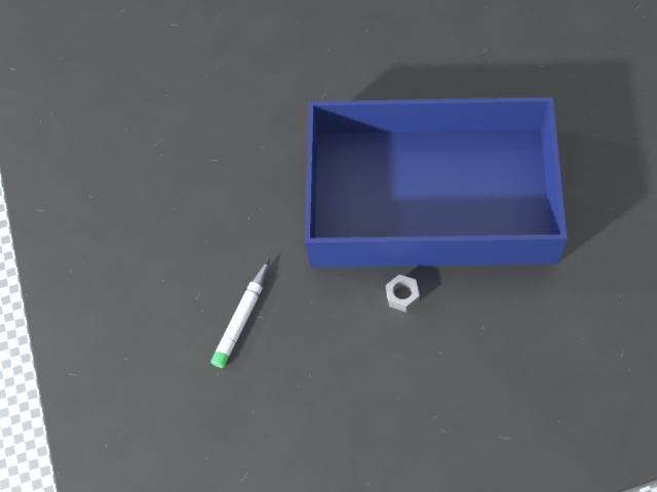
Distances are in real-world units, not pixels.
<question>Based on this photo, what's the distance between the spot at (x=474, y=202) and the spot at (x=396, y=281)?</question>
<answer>0.106 m</answer>
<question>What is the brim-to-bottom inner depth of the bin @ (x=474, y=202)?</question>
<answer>0.047 m</answer>
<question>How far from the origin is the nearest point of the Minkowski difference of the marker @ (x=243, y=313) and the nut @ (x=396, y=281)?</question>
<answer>0.104 m</answer>
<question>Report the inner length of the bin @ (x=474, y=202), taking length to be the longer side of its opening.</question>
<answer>0.206 m</answer>
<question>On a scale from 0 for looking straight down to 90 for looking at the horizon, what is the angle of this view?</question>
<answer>25 deg</answer>
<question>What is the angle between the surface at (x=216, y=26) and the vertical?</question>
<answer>90 deg</answer>
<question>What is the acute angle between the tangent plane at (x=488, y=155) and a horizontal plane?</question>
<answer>0 deg</answer>
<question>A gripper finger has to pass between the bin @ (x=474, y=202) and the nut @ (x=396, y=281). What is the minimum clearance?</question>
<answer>0.014 m</answer>
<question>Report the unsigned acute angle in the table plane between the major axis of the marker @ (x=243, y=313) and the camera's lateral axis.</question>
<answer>66 deg</answer>
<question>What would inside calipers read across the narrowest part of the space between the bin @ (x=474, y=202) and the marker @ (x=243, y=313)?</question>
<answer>0.034 m</answer>
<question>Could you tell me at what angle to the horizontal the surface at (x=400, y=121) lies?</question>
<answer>90 deg</answer>
